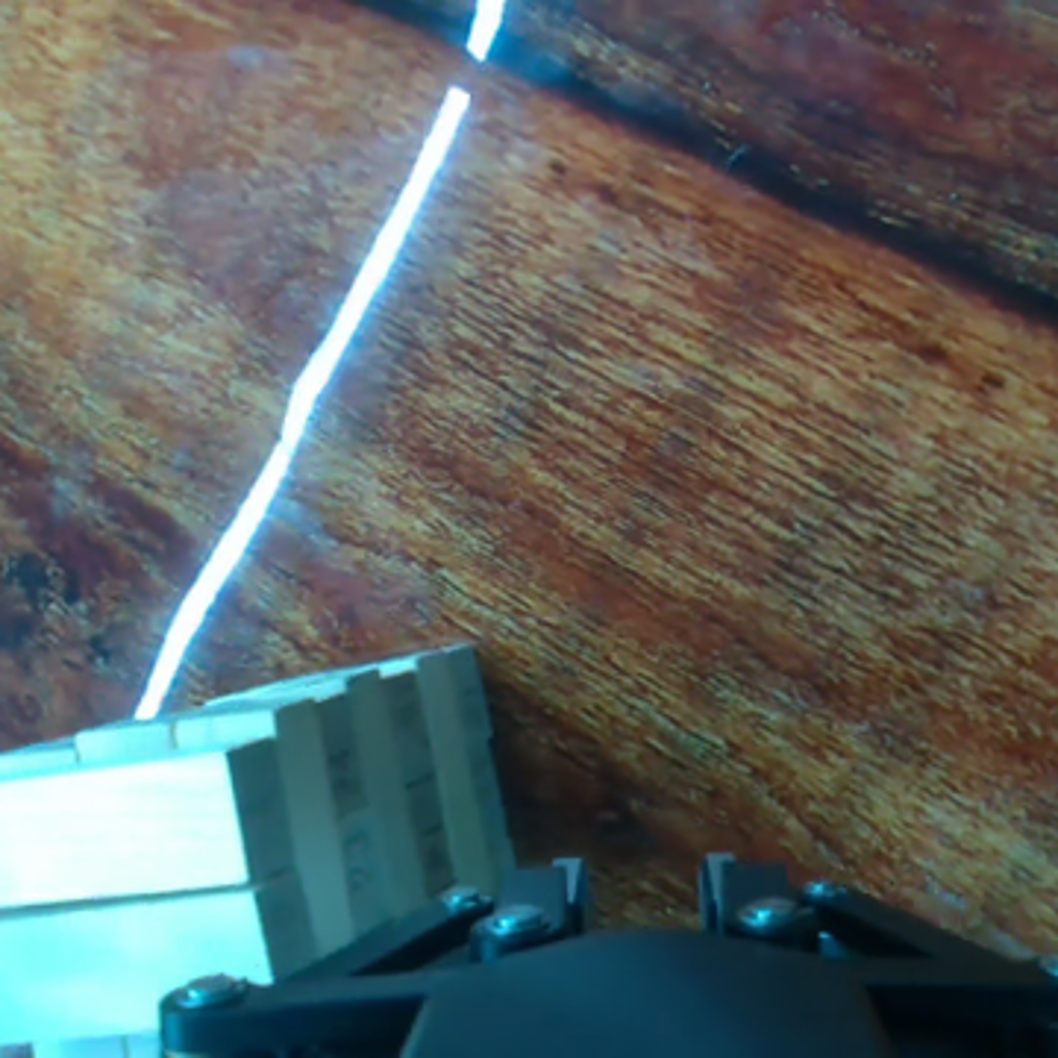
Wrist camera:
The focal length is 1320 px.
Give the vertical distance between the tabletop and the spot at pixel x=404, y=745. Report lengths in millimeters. The spot at pixel x=404, y=745 is 40 millimetres above the tabletop.
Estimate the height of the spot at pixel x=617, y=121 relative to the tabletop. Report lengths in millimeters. The spot at pixel x=617, y=121 is 0 millimetres above the tabletop.
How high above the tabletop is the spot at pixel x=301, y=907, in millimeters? Relative to the tabletop, the height of the spot at pixel x=301, y=907 is 88 millimetres.
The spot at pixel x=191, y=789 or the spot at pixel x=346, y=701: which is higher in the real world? Of the spot at pixel x=191, y=789 and the spot at pixel x=346, y=701, the spot at pixel x=191, y=789 is higher.
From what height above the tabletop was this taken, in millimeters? The lens's height over the tabletop is 305 millimetres.
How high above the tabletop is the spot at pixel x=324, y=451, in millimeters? Measured up from the tabletop, the spot at pixel x=324, y=451 is at 0 millimetres.
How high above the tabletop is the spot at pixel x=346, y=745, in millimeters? Relative to the tabletop, the height of the spot at pixel x=346, y=745 is 64 millimetres.
